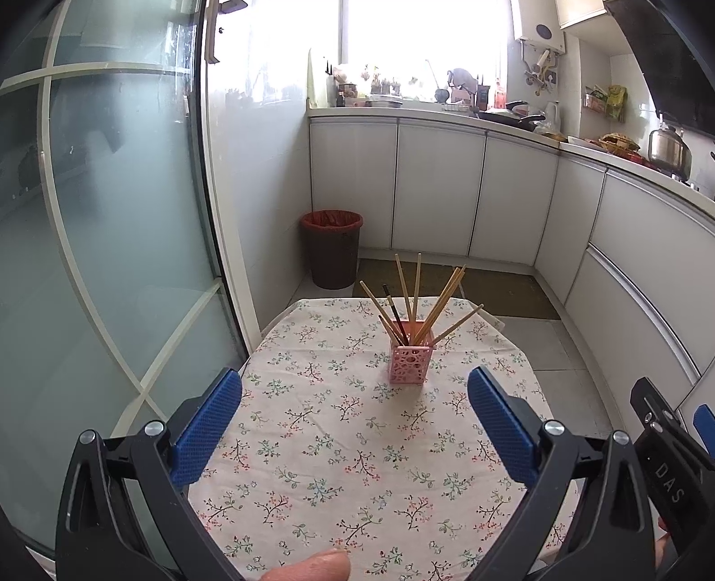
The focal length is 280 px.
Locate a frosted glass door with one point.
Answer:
[109,224]

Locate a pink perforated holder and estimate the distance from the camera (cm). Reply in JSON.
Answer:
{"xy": [411, 363], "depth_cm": 47.5}

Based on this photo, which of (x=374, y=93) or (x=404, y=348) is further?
(x=374, y=93)

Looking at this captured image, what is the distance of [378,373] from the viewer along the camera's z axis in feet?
1.726

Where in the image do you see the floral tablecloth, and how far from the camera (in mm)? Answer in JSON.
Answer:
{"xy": [339, 431], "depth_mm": 416}

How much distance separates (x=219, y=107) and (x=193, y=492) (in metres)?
0.619

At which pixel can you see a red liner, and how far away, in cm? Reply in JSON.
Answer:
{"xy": [334, 219], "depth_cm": 127.1}

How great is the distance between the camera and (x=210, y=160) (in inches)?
14.18

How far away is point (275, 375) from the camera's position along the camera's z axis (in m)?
0.514

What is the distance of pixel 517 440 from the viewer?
2.62 inches

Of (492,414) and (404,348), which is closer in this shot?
(492,414)

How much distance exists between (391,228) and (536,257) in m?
0.819

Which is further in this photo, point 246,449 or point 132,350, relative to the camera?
point 246,449

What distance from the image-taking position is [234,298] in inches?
19.69

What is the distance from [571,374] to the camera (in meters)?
0.787

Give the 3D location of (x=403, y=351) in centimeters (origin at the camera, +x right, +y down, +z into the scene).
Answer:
(7.7, 10.3, 45.6)

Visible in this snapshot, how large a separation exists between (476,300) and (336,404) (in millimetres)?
939

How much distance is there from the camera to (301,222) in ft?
3.688

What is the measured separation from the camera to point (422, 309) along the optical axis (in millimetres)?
673

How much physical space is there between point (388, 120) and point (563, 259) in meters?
1.003

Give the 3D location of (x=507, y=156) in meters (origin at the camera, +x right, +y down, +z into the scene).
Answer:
(0.689, -0.617, 1.036)
